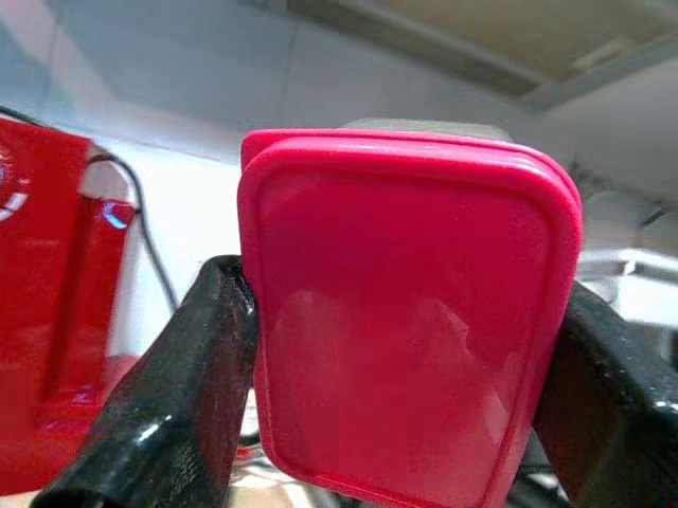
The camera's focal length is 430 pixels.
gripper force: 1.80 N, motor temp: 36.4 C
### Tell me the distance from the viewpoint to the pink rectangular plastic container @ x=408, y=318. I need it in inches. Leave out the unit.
3.1

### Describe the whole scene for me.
A wrist or gripper camera view shows two dark, shiny fingers on either side of a pinkish-red rectangular item with rounded corners, which fills the middle of the frame. A glossy red object with a black cable near it is on the left. Pale, shiny tile-like surfaces are behind, with something metallic at the right edge.

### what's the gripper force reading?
1.80 N

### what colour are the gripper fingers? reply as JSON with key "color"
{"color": "black"}

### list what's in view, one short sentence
A pinkish-red lidded item, two black gripper fingers, a glossy red object, a black cable, pale tiled surfaces and something metallic on the right.

